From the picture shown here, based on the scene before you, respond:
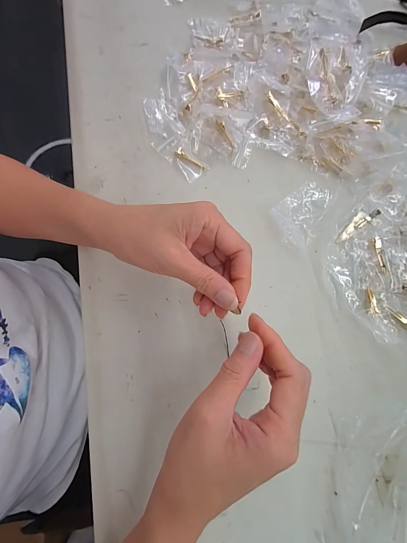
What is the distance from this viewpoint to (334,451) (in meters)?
0.262

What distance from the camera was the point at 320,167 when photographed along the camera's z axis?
33.7cm

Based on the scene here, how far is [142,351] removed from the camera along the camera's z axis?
0.897 ft

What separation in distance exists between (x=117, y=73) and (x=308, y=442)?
49.4cm

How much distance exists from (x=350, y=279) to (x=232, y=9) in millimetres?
423

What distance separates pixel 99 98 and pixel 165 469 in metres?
0.410

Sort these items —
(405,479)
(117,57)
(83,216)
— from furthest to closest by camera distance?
(117,57) > (405,479) > (83,216)

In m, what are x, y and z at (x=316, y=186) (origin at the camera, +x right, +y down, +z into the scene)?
(0.143, -0.107, 0.336)

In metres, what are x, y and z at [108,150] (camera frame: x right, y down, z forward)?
(-0.117, -0.148, 0.326)

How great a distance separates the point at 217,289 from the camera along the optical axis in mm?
202

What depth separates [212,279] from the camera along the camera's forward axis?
201mm

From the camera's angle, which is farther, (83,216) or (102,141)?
(102,141)

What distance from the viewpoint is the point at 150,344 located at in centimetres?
27.6

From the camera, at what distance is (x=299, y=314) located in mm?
293

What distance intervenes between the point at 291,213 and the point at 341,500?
0.955 feet

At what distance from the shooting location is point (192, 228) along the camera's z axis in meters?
0.200

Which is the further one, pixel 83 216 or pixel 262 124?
pixel 262 124

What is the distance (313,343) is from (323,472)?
12.0 centimetres

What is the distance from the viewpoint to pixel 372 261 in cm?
30.0

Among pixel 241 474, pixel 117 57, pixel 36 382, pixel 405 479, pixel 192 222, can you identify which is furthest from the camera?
pixel 117 57

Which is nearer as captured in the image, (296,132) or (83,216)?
(83,216)

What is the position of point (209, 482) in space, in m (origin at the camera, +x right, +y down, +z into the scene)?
(0.004, 0.125, 0.158)

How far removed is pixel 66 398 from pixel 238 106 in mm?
419
